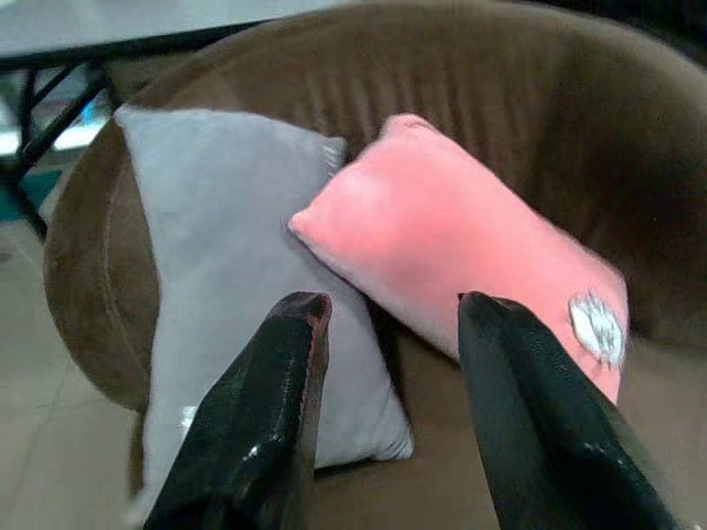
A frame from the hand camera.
the surface at <412, 250> depth (from camera) (centimeters) = 45.5
depth to the surface at <426, 360> (centimeters) = 56.4
depth reading for the surface at <570, 399> (centimeters) = 6.3
distance from camera to the surface at <291, 92> (centimeters) = 59.8
sensor-to-surface at <650, 385> distance (centimeters) = 53.1
range offset the surface at <180, 115> behind the surface at <171, 362> (centimeters) = 8.0
